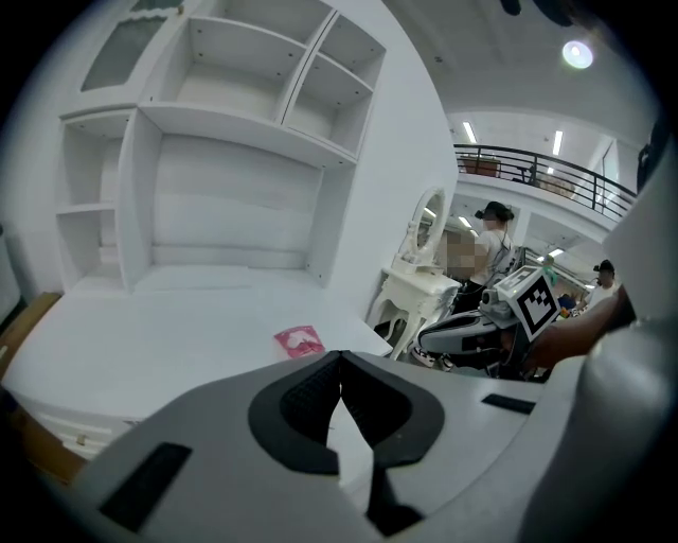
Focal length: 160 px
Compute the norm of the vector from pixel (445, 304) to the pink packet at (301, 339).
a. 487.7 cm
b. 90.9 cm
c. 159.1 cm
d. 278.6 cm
c.
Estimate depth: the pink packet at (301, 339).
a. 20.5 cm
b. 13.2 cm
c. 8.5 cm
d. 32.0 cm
d.
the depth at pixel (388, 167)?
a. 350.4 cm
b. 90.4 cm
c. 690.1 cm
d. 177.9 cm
b.
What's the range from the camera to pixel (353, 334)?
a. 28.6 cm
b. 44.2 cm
b.
